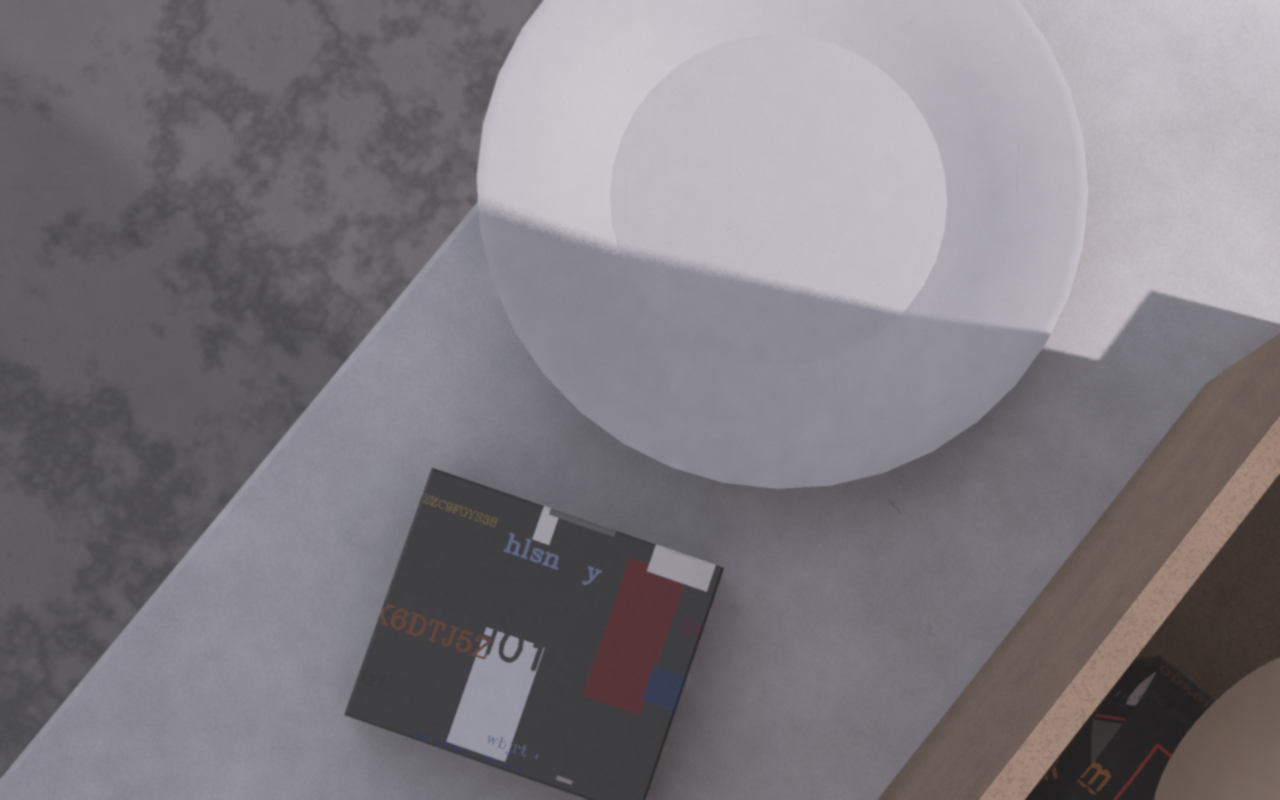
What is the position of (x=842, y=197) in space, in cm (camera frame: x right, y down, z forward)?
(5.7, -5.7, 83.4)

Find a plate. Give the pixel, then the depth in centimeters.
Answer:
[782,222], 83.2 centimeters

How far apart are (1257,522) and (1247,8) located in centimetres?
14.8

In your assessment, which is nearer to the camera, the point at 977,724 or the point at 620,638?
the point at 977,724

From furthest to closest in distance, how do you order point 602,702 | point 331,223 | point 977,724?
point 331,223 → point 602,702 → point 977,724

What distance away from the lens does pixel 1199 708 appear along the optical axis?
0.77m

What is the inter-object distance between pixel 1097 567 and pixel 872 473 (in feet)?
0.31

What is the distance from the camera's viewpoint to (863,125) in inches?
32.93

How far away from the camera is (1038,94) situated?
32.36 inches

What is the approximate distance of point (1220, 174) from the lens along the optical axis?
0.84 m

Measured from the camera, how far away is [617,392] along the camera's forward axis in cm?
81.1

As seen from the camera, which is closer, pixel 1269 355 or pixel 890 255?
pixel 1269 355

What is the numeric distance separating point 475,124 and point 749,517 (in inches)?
31.76

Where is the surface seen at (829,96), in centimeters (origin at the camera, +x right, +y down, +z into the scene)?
(5.4, -8.6, 83.7)

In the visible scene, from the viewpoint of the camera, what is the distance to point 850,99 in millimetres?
837

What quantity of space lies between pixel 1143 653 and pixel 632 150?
0.20m

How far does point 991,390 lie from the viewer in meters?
0.81

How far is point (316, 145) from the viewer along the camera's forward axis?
159.9cm
